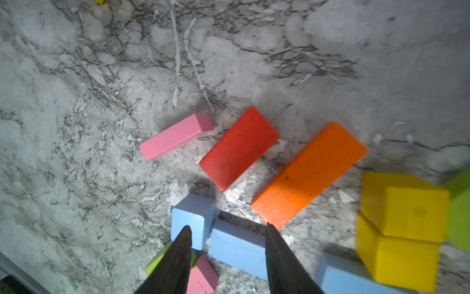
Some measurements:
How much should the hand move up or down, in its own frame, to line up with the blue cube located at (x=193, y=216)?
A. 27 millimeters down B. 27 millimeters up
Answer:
A. 27 millimeters down
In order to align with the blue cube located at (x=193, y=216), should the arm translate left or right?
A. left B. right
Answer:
A. left
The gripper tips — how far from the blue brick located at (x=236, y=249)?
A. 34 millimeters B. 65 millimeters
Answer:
B. 65 millimeters
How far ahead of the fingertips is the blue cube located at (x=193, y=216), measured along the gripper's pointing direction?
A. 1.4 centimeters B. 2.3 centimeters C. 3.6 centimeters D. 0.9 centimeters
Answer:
C. 3.6 centimeters
